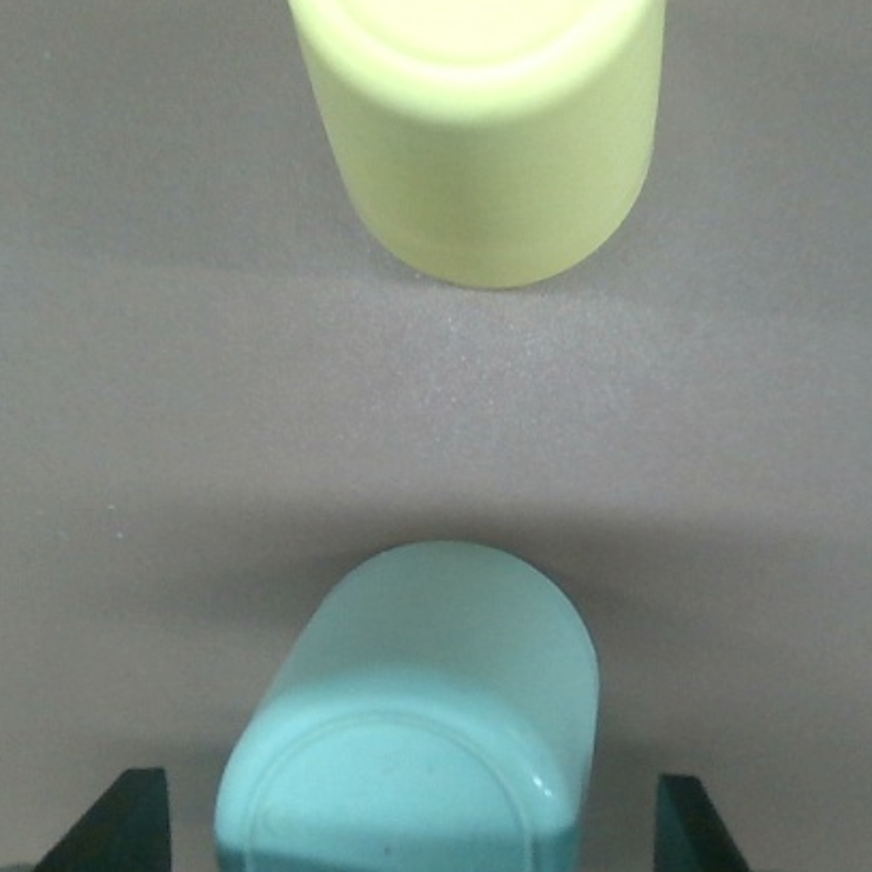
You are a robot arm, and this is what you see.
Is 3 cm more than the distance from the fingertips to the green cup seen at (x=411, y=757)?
No.

